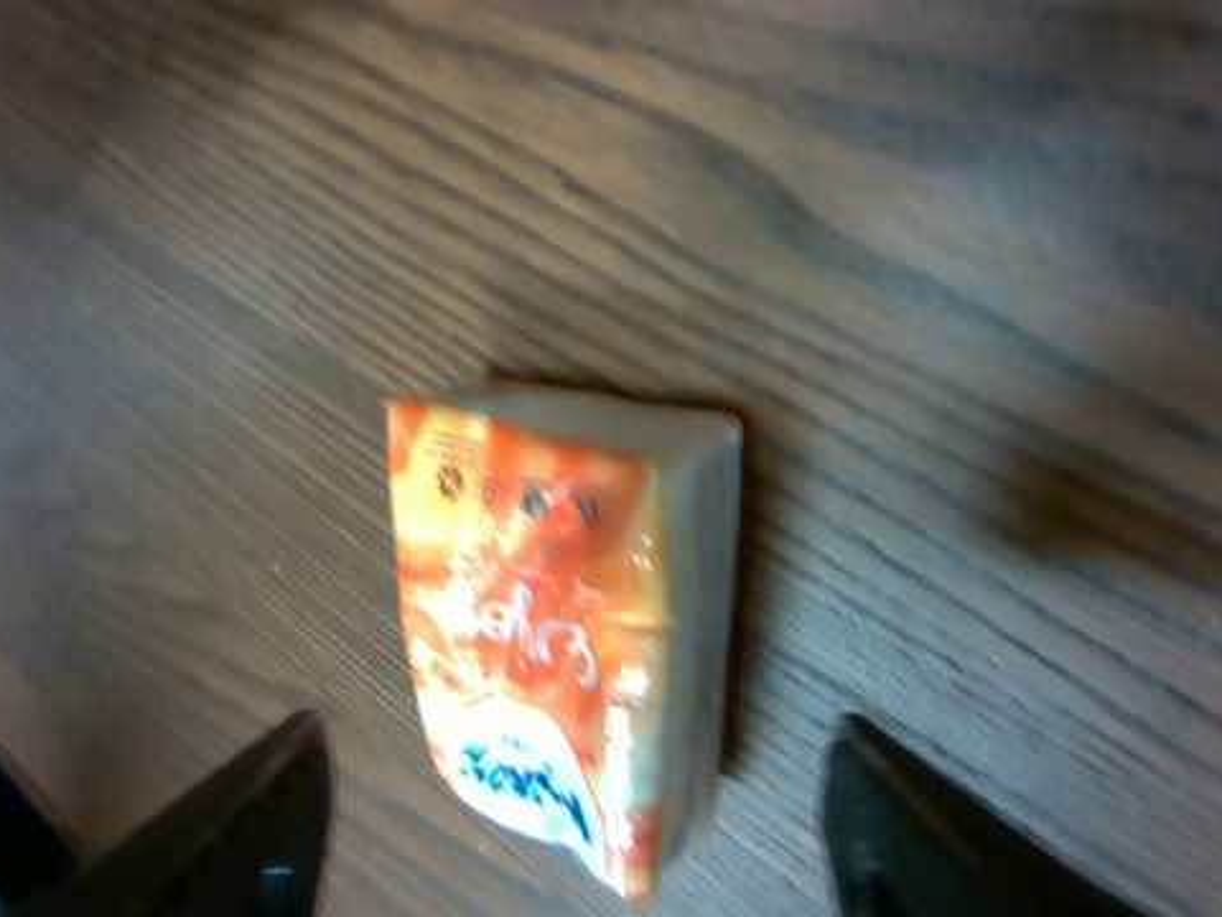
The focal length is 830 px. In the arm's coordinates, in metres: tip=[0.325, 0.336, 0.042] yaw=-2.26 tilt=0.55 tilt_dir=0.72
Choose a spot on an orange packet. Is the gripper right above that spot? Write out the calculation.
Orange packet: at (566, 487)
Where the gripper would land: (668, 652)
Offset right in the image ~ -0.016 m
Offset up in the image ~ 0.021 m
Image right, in the arm's axes = (cos(yaw), sin(yaw)) = (cos(-2.26), sin(-2.26)) = (-0.636, -0.772)
Image up, in the arm's axes = (-sin(yaw), cos(yaw)) = (0.772, -0.636)
Move = offset right * image right + offset up * image up = -0.016 * (-0.636, -0.772) + 0.021 * (0.772, -0.636) = (0.026, -0.001) m
Goal = tip + move = (0.325, 0.336) + (0.026, -0.001) = (0.351, 0.335) m
Distance to move = sqrt(0.026**2 + (-0.001)**2) = 0.026 m
Lined up (within 0.02 m)? 0.026 >= 0.02, so no
